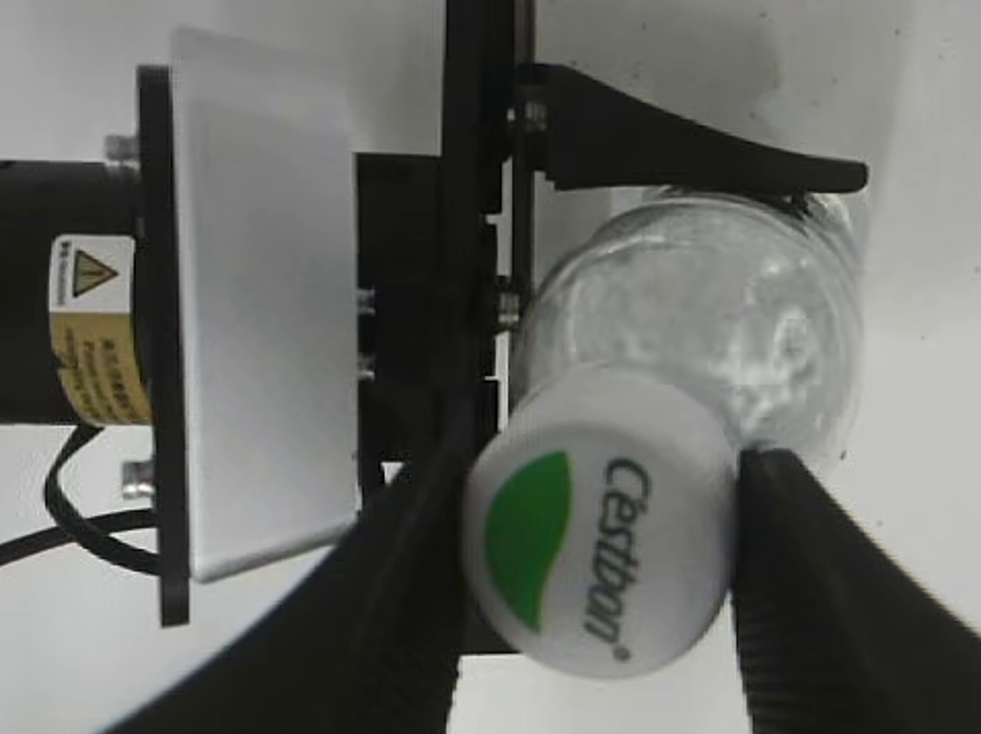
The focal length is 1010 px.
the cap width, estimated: 0.030 m
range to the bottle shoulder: 0.168 m
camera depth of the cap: 0.108 m
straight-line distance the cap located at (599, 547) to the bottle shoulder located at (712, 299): 0.069 m
